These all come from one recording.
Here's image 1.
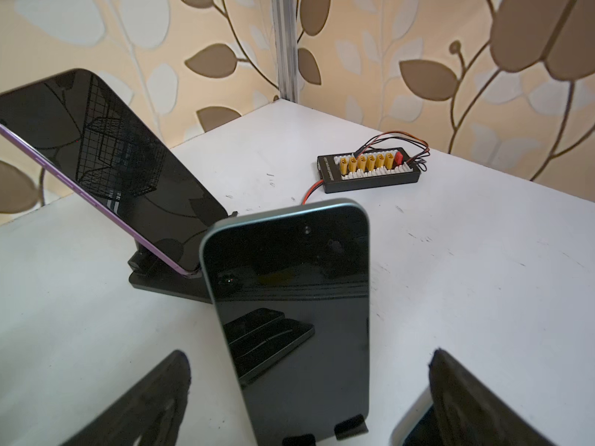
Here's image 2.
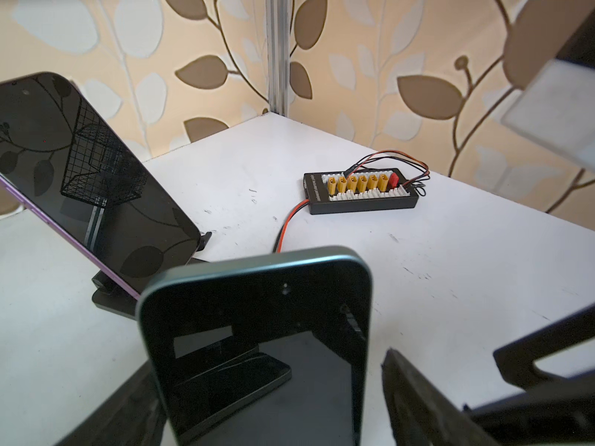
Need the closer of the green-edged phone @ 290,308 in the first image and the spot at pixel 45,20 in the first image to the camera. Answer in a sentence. Between the green-edged phone @ 290,308 in the first image and the spot at pixel 45,20 in the first image, the one that comes first in depth is the green-edged phone @ 290,308 in the first image.
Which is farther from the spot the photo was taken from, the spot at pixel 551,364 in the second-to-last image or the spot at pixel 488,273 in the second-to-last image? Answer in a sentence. Between the spot at pixel 551,364 in the second-to-last image and the spot at pixel 488,273 in the second-to-last image, the object deeper in the scene is the spot at pixel 488,273 in the second-to-last image.
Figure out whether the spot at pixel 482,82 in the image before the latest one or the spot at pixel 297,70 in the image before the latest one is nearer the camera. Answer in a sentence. Of the two, the spot at pixel 297,70 in the image before the latest one and the spot at pixel 482,82 in the image before the latest one, the one nearest the camera is the spot at pixel 482,82 in the image before the latest one.
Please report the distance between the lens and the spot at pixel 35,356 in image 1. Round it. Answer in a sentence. The depth of the spot at pixel 35,356 in image 1 is 0.23 metres.
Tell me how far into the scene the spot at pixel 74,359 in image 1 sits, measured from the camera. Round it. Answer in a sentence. By my estimate, the spot at pixel 74,359 in image 1 is 0.22 metres from the camera.
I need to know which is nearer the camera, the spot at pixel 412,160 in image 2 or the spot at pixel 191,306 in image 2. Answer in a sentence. Comparing the spot at pixel 412,160 in image 2 and the spot at pixel 191,306 in image 2, the smaller distance from the camera belongs to the spot at pixel 191,306 in image 2.
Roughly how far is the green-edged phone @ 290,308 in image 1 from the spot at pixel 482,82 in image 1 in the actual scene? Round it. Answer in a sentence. In the real scene, the green-edged phone @ 290,308 in image 1 and the spot at pixel 482,82 in image 1 are separated by 0.47 metres, point to point.
